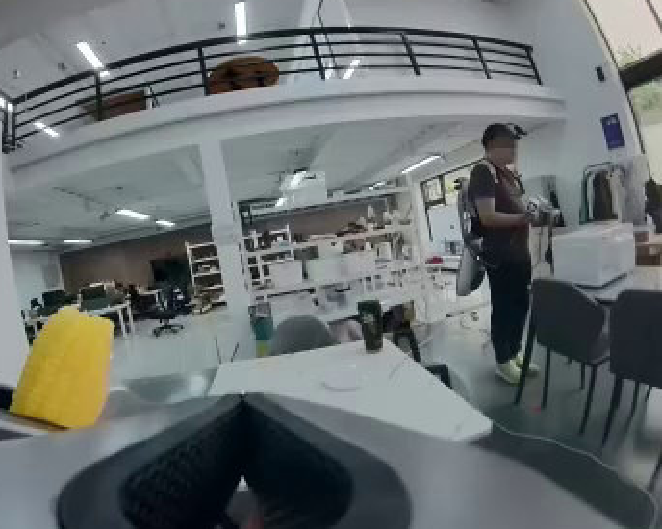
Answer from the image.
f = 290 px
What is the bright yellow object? It is a piece of corn on the cob.
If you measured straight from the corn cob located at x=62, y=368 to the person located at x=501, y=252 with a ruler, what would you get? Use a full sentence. The real-world distance between the corn cob located at x=62, y=368 and the person located at x=501, y=252 is approximately 7.0 feet.
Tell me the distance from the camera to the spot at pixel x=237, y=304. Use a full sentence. From the viewpoint of this photo, the spot at pixel x=237, y=304 is 8.9 feet away.
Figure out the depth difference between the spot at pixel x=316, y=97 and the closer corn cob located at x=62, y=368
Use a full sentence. The camera's distance to the spot at pixel x=316, y=97 is greater than its distance to the corn cob located at x=62, y=368 by 8.7 feet.
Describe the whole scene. Dark gripper jaws fill the bottom of the view, with a yellow piece of corn to the left and a white table holding a dark container just beyond. A person in dark clothes and light shoes stands on the right near another table with dark chairs and a white box-shaped item. Behind them are loaded white shelves, desks and office chairs, under a balcony with a black railing.
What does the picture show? A gripper's view of a bright indoor workspace with a piece of corn at the left, a white table, and a person standing on the right.
